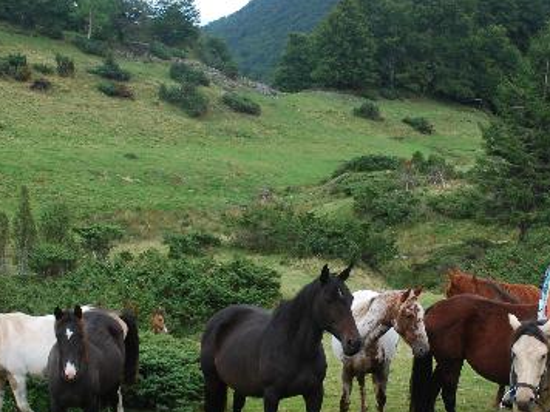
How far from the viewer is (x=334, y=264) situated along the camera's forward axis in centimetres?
2691

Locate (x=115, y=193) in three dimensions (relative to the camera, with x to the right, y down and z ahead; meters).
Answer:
(-7.69, -0.54, 40.18)

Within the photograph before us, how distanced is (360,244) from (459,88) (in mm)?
53603

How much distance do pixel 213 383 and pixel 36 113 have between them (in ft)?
147

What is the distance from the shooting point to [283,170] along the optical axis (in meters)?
49.7

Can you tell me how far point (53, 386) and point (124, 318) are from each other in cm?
225

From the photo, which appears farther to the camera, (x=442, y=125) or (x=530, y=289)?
(x=442, y=125)

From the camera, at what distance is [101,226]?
33.0 meters

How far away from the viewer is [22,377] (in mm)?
11632

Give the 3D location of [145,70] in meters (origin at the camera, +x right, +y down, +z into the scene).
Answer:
(-10.56, -11.27, 69.10)

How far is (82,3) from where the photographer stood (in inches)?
3040

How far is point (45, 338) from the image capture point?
11733mm

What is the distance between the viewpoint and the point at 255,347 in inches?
404

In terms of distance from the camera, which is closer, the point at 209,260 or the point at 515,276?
the point at 209,260

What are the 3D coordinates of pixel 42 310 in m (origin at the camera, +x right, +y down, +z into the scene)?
(-5.04, 2.33, 18.02)

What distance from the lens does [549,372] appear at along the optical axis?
8440 mm

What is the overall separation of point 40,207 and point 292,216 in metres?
11.7

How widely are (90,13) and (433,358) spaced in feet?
231

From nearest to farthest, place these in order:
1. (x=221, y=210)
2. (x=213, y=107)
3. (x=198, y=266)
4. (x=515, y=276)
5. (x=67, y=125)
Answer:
(x=198, y=266)
(x=515, y=276)
(x=221, y=210)
(x=67, y=125)
(x=213, y=107)

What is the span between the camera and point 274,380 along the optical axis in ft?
32.1

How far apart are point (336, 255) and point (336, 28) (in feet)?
186

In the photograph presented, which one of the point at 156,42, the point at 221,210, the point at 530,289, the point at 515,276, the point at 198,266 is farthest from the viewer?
the point at 156,42

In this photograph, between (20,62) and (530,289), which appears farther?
(20,62)
